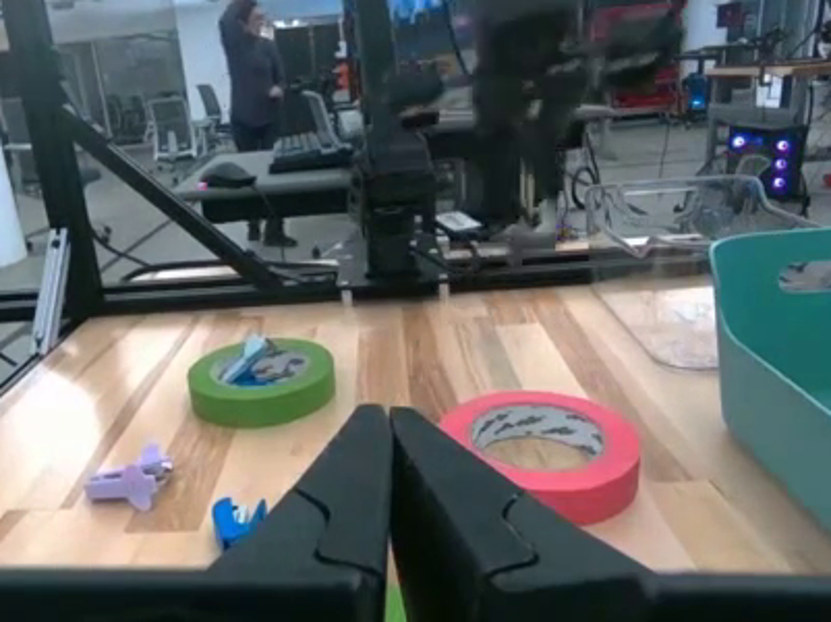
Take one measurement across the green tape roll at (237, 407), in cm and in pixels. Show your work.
Actual span: about 11.3 cm
Edges: (191, 392), (335, 377)
Apparent span = sqrt((335 - 191)^2 + (392 - 377)^2) = 145 px
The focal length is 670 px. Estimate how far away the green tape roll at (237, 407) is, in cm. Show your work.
Distance = focal length * actual span / apparent span = 670 * 11.3 / 145 = 52.2 cm
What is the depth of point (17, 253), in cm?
398.6
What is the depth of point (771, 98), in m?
3.692
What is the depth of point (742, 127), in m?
3.717
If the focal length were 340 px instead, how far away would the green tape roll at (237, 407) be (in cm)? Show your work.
Distance = focal length * actual span / apparent span = 340 * 11.3 / 145 = 26.5 cm
